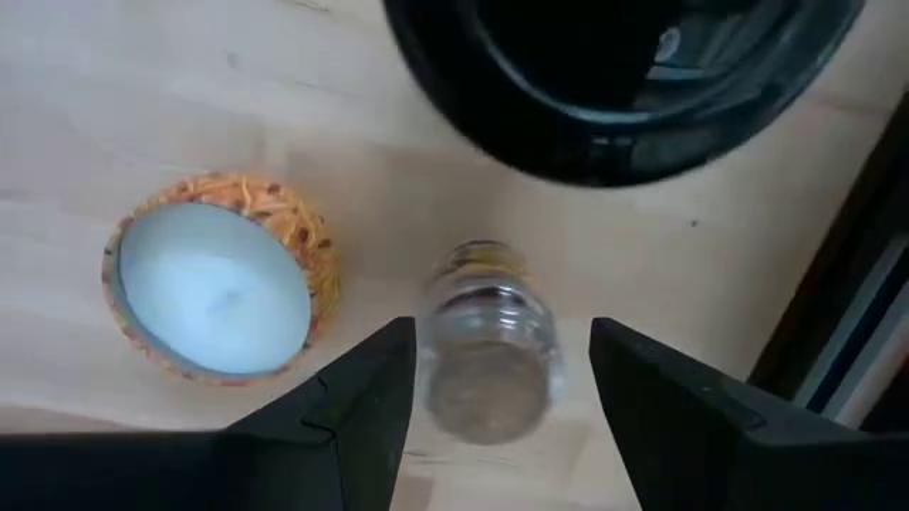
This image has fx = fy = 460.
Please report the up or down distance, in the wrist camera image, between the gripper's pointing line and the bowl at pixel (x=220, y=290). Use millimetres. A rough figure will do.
1 up
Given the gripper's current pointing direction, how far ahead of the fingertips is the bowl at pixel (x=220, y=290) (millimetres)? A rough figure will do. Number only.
23
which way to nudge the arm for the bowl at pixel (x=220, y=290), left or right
left
